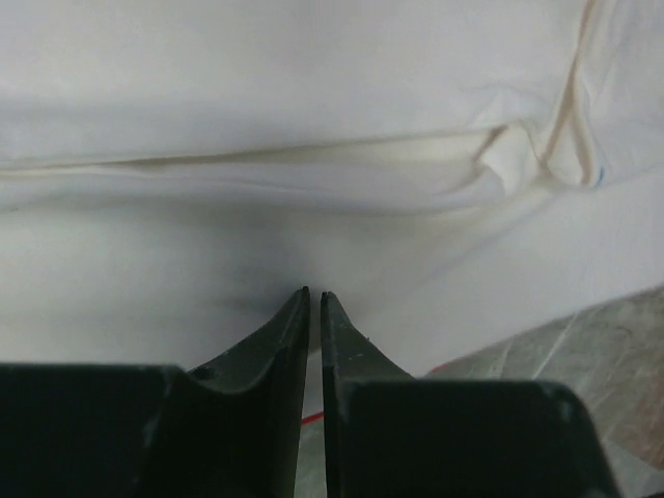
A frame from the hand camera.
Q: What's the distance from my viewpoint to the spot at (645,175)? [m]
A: 0.205
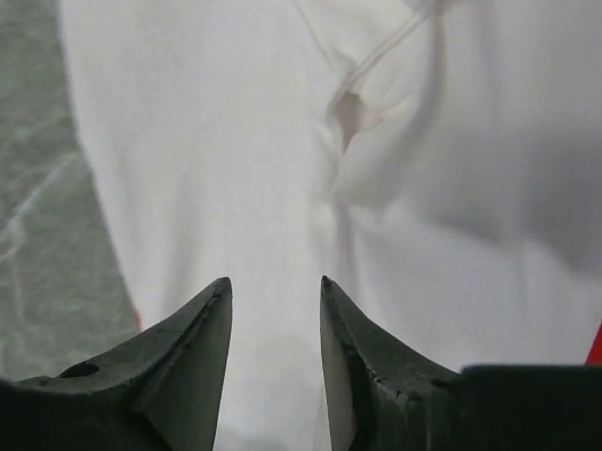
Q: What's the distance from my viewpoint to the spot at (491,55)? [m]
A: 0.153
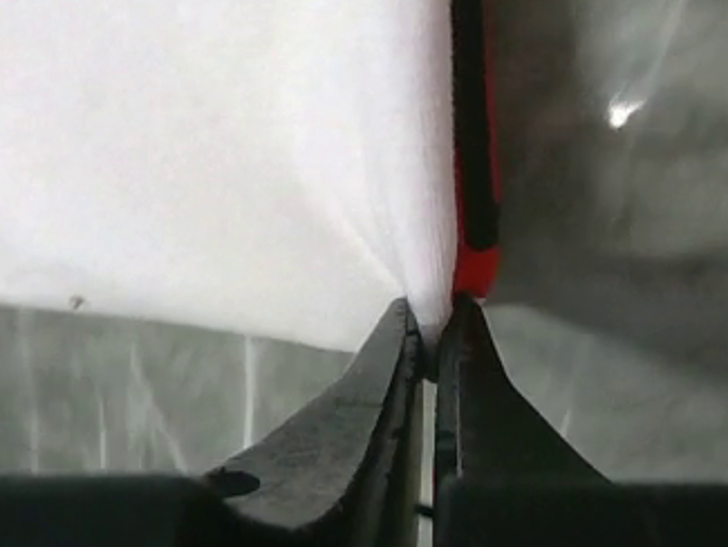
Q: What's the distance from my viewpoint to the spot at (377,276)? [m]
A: 0.165
